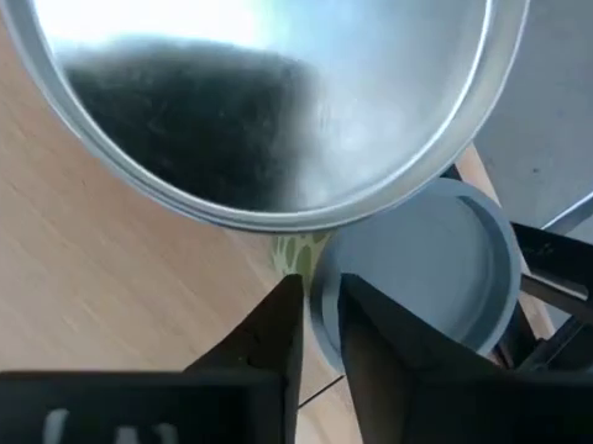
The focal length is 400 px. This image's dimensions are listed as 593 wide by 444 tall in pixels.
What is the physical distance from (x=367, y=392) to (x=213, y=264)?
0.310 ft

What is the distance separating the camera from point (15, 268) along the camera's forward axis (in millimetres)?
142

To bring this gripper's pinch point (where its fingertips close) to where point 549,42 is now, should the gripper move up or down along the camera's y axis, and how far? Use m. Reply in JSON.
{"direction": "up", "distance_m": 0.444}

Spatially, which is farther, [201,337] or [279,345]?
[201,337]

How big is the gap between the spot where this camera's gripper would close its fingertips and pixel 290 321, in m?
0.036

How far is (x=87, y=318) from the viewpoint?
0.494 ft

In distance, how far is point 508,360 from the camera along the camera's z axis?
9.37 inches

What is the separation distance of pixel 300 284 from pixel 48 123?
10.9 cm

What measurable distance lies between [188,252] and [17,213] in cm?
6.2

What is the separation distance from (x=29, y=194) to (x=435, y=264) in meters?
0.140

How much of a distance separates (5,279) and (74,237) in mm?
29

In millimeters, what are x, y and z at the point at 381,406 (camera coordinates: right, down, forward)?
(15, 33, 73)

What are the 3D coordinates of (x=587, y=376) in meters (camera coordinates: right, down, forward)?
(0.026, 0.014, 0.037)

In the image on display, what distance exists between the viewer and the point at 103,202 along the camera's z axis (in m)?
0.146

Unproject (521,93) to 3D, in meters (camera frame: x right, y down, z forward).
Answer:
(0.535, -0.307, 0.971)

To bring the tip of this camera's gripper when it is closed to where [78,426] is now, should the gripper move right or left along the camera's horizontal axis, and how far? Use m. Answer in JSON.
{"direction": "left", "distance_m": 0.026}

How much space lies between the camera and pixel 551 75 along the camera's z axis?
985 millimetres

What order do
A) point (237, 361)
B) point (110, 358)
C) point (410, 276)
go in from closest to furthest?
point (237, 361) < point (410, 276) < point (110, 358)

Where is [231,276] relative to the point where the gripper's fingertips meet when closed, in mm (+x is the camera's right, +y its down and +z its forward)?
(-33, 3, 53)

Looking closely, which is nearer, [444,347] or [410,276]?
[444,347]

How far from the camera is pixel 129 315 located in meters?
0.154

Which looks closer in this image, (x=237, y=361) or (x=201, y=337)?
(x=237, y=361)

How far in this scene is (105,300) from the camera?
151 mm

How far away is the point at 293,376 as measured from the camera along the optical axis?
0.067 metres

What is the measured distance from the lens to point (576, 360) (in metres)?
0.221

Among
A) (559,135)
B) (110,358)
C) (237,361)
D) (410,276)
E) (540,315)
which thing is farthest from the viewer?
(559,135)
